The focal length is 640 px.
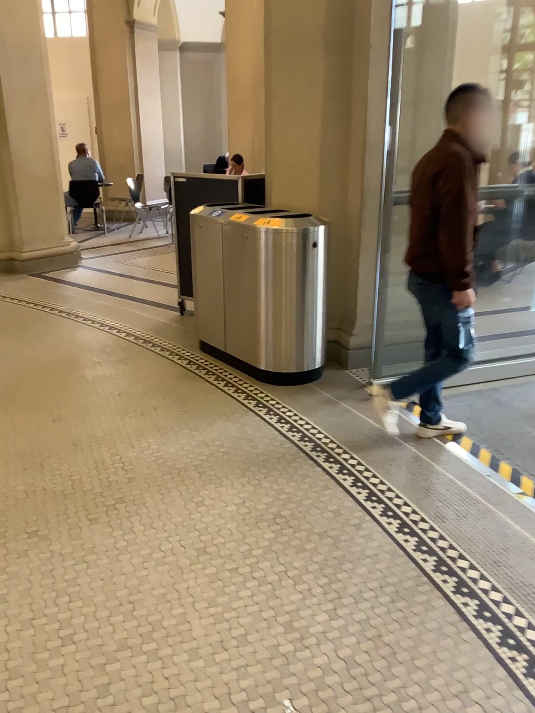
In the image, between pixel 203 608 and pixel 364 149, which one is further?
pixel 364 149

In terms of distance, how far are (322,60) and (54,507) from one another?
295cm

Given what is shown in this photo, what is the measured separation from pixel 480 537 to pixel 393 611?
58 centimetres

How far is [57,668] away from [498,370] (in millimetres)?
3210

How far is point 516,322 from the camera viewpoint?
465 cm

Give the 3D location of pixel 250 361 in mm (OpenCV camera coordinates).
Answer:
(-105, 30, 4047)

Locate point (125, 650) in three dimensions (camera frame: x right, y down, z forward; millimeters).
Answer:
(-436, 904, 1948)

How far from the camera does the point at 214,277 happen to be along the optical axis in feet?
13.5

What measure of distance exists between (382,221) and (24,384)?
2484 millimetres

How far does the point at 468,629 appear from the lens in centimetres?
202

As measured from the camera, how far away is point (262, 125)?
4.48 m

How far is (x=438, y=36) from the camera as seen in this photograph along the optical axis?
384 centimetres

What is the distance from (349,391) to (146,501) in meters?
1.61

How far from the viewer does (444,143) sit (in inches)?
113

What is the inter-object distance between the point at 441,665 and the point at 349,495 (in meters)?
0.95

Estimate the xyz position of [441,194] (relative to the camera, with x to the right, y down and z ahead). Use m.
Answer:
(0.76, -0.71, 2.79)

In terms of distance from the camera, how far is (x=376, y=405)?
3.64 meters

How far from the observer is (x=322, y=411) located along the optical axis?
360cm

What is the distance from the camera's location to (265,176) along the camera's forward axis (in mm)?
4593

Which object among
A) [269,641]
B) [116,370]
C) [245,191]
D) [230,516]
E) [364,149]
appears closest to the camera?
[269,641]

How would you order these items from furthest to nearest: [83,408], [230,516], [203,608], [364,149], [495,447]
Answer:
[364,149] → [83,408] → [495,447] → [230,516] → [203,608]

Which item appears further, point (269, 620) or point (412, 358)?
point (412, 358)

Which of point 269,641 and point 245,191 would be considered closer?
point 269,641
